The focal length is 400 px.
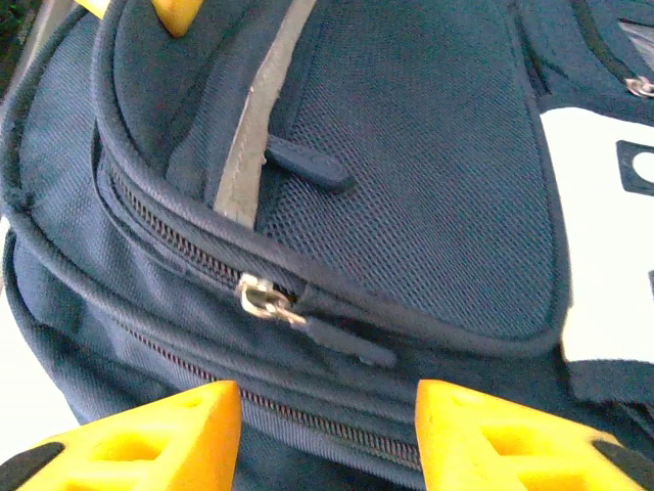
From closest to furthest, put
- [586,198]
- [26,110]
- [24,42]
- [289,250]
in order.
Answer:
1. [289,250]
2. [26,110]
3. [586,198]
4. [24,42]

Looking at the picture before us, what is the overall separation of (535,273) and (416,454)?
0.064 meters

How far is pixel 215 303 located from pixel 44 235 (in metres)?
0.049

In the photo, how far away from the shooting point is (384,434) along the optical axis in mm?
113

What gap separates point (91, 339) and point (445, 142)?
137 millimetres

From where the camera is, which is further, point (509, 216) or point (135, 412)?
point (509, 216)

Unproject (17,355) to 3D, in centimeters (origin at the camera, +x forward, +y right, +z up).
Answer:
(20.8, -16.2, -5.5)

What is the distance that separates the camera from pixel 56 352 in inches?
4.92

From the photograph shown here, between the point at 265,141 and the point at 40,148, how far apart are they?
6.5 cm

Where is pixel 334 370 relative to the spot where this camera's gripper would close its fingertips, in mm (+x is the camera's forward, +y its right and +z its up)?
(18, 1, 2)

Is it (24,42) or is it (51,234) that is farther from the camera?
(24,42)

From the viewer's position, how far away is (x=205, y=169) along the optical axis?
11.1 cm

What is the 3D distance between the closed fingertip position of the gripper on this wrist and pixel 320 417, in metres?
0.024

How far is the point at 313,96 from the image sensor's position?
141 mm

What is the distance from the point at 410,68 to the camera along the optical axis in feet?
0.530

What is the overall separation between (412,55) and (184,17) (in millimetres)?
93

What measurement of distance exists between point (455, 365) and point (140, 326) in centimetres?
8.7

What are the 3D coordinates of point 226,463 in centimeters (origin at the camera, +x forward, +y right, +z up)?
(8.1, -2.1, -4.3)

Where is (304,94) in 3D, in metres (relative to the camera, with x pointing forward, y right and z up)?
(0.140, -0.008, 0.054)

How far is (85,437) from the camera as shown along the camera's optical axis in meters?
0.066

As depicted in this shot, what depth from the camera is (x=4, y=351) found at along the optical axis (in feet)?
0.686

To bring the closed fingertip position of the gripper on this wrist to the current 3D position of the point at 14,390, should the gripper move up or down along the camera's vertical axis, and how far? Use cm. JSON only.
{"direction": "down", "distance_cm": 3.5}

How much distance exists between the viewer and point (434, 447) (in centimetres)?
8.2

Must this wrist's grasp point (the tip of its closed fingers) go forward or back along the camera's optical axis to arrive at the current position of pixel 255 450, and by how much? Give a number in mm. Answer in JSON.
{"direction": "forward", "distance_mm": 30}

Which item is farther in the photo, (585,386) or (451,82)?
(451,82)

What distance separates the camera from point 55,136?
4.60 inches

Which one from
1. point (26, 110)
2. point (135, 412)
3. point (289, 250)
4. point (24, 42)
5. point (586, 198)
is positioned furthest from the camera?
point (24, 42)
